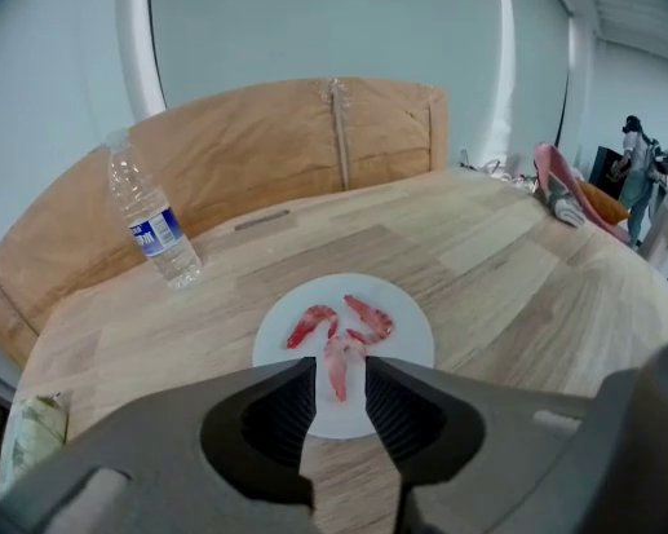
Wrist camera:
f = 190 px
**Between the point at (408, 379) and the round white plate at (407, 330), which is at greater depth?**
the round white plate at (407, 330)

